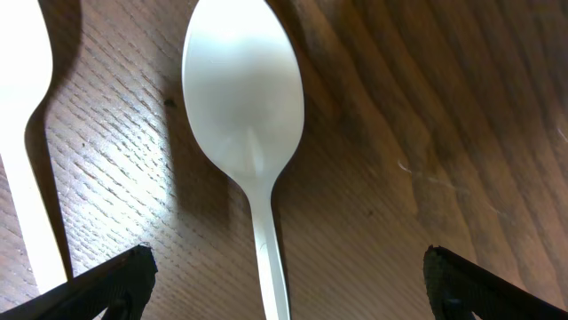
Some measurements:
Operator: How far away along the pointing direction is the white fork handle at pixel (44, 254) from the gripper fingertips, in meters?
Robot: 0.016
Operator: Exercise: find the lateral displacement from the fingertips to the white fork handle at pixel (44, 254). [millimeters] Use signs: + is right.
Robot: -97
